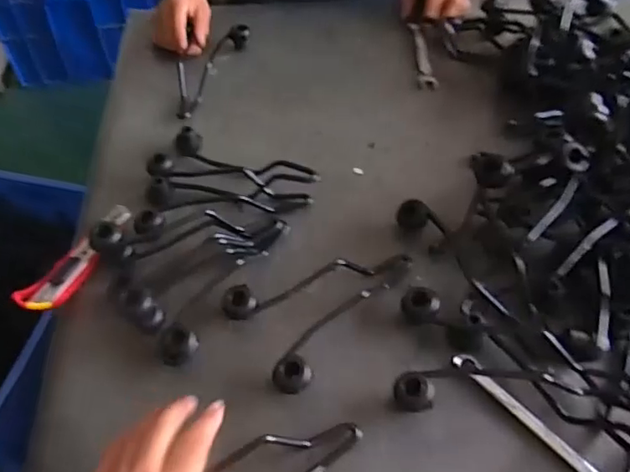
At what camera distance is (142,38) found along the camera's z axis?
829 millimetres

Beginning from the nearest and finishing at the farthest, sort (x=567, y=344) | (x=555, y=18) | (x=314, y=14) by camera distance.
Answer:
(x=567, y=344), (x=555, y=18), (x=314, y=14)

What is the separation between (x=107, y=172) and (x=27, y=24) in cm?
137.5

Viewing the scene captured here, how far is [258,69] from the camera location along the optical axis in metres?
0.794

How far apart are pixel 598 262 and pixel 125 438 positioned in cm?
45.6

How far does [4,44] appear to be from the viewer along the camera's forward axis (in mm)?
1739

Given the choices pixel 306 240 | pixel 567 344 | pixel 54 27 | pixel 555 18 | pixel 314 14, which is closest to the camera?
pixel 567 344

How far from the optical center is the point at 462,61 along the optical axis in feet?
2.616

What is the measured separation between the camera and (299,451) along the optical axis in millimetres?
464

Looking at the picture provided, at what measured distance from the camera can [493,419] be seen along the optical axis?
498 millimetres

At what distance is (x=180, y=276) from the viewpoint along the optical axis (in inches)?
21.26

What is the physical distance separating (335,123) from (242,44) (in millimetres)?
212

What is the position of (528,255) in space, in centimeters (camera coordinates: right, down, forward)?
(21.4, 2.0, 59.1)

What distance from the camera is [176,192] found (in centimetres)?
62.8

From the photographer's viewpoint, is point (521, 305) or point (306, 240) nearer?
point (521, 305)

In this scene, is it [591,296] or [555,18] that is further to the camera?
[555,18]

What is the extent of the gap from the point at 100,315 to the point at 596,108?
1.612 ft

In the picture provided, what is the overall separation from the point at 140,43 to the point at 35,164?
157.8 cm

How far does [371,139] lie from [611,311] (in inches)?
12.91

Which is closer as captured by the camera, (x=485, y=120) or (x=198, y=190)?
(x=198, y=190)

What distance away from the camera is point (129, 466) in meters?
0.380

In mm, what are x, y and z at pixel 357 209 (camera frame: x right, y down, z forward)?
(47, -30, 643)

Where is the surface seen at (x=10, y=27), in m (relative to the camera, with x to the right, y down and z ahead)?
(-0.984, -0.677, 1.673)
